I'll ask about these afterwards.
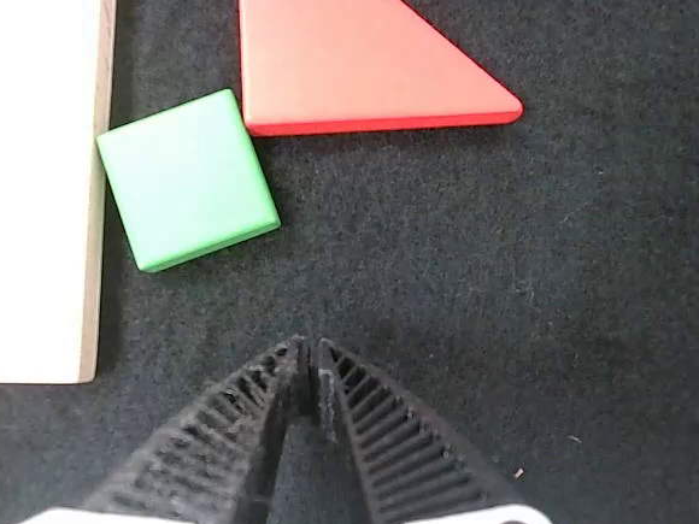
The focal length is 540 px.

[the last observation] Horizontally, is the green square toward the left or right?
Left
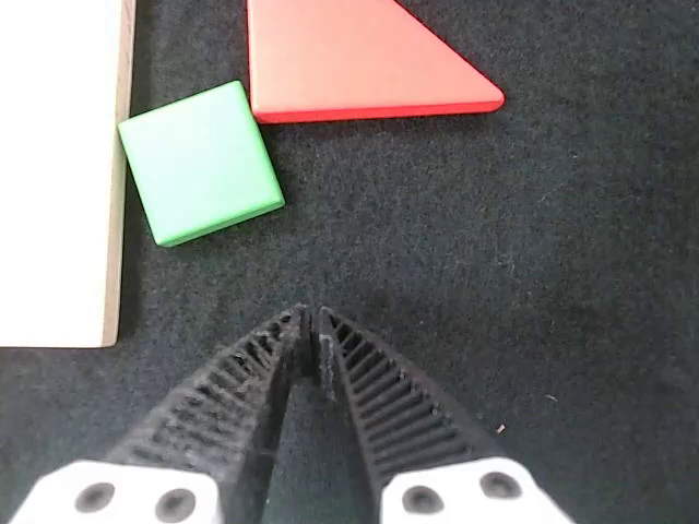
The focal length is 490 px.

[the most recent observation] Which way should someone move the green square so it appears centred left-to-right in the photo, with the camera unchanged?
Right
